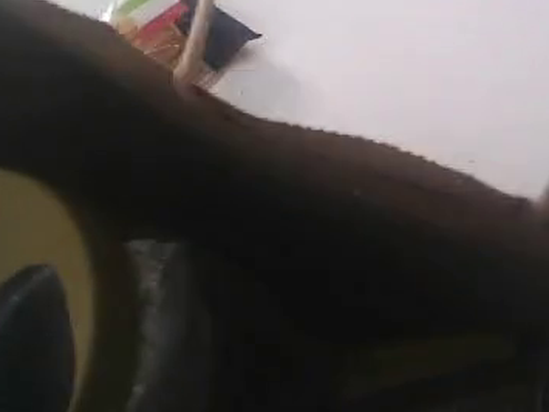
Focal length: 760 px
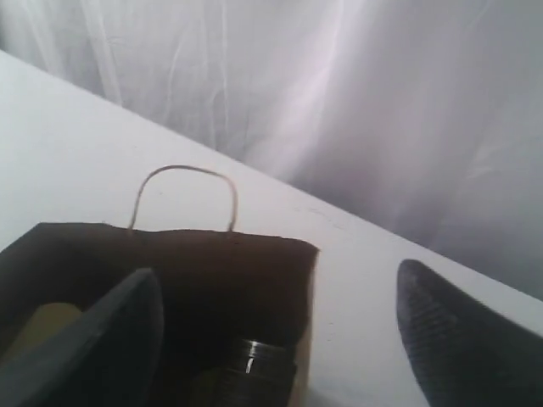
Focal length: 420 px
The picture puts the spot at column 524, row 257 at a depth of 67cm.
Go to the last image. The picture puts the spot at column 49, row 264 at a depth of 31cm.
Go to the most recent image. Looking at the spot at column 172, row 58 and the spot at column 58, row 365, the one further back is the spot at column 172, row 58.
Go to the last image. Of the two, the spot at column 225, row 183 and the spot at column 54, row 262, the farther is the spot at column 225, row 183.
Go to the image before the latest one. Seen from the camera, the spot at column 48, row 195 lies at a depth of 19cm.
